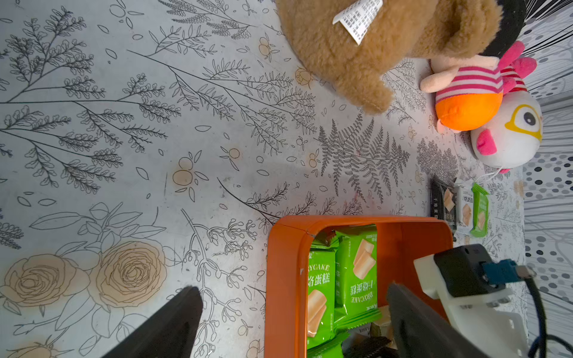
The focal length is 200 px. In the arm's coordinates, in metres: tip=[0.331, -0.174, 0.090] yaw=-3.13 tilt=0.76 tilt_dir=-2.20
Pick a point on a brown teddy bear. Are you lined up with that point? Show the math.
Brown teddy bear: pixel (323, 45)
Going straight down, the gripper lands at: (241, 257)
Offset right in the picture: about 0.048 m
Offset up in the picture: about 0.158 m
Picture right, in the arm's axes = (cos(yaw), sin(yaw)) = (cos(-3.13), sin(-3.13)) = (-1.000, -0.012)
Picture up, in the arm's axes = (-sin(yaw), cos(yaw)) = (0.012, -1.000)
Move = offset right * picture right + offset up * picture up = 0.048 * (-1.000, -0.012) + 0.158 * (0.012, -1.000) = (-0.046, -0.159) m
Goal = tip + move = (0.331, -0.174) + (-0.046, -0.159) = (0.285, -0.333) m
Distance to move = sqrt((-0.046)^2 + (-0.159)^2) = 0.166 m
Lined up (within 0.02 m)? 0.166 >= 0.02, so no
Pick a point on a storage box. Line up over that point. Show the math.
Storage box: pixel (412, 237)
Going straight down, the gripper lands at: (241, 257)
Offset right in the picture: about 0.204 m
Offset up in the picture: about 0.001 m
Picture right, in the arm's axes = (cos(yaw), sin(yaw)) = (cos(-3.13), sin(-3.13)) = (-1.000, -0.012)
Picture up, in the arm's axes = (-sin(yaw), cos(yaw)) = (0.012, -1.000)
Move = offset right * picture right + offset up * picture up = 0.204 * (-1.000, -0.012) + 0.001 * (0.012, -1.000) = (-0.204, -0.003) m
Goal = tip + move = (0.331, -0.174) + (-0.204, -0.003) = (0.127, -0.177) m
Distance to move = sqrt((-0.204)^2 + (-0.003)^2) = 0.204 m
Lined up to begin with (within 0.02 m)? 0.204 >= 0.02, so no
